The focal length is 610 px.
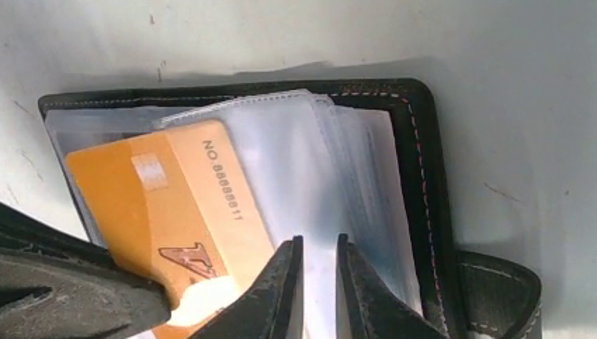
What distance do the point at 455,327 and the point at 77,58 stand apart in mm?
144

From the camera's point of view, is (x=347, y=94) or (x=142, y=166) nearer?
(x=347, y=94)

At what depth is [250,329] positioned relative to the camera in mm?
89

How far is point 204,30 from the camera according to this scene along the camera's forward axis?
0.156 metres

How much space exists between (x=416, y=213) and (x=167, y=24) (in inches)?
3.33

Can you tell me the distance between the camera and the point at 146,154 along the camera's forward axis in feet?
0.544

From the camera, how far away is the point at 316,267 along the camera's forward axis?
15.7 cm

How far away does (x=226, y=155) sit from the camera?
156mm

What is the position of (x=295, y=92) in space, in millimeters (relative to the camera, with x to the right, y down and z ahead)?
(0, -17, 138)

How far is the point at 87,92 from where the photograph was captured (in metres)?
0.205

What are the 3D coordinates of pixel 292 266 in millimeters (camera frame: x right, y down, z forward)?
(-1, 19, 121)

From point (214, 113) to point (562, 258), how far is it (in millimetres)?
88

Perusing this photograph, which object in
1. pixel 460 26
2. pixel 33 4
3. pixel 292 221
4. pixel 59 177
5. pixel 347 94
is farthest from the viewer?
pixel 59 177

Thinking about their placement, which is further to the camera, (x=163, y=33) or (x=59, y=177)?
(x=59, y=177)

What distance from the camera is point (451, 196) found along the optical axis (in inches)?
5.05

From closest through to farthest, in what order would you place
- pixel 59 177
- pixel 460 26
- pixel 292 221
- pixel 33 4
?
pixel 460 26
pixel 292 221
pixel 33 4
pixel 59 177

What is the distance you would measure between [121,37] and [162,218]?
0.054m

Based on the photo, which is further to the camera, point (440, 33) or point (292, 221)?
point (292, 221)

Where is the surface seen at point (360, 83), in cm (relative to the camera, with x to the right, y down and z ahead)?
(1.3, -1.8, 13.0)

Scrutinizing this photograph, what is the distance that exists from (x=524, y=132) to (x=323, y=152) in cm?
4.6

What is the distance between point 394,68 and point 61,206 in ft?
0.613

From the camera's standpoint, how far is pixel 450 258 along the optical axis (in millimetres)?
130

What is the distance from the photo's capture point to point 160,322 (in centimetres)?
19.2
